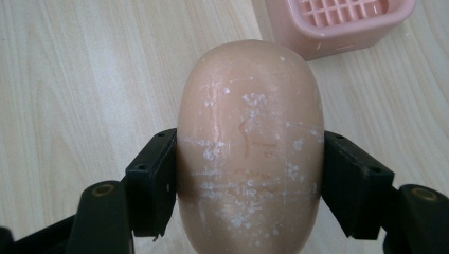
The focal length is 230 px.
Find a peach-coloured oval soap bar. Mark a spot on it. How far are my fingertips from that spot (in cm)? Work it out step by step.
Where the fingertips would meet: at (242, 144), depth ≈ 11.2 cm
Peach-coloured oval soap bar: at (250, 151), depth ≈ 7.1 cm
Forward = object depth - fingertip depth = 7.1 - 11.2 = -4.1 cm
Right of the fingertips ≈ -0.1 cm
Down from the fingertips ≈ -0.1 cm
Distance = sqrt(forward^2 + right^2 + down^2) = sqrt((-4.1)^2 + (-0.1)^2 + (-0.1)^2) = 4.1 cm
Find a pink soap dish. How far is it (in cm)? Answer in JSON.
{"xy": [323, 28], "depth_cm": 13.9}
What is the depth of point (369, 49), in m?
0.174
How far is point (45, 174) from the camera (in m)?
0.162
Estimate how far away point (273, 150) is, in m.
0.072
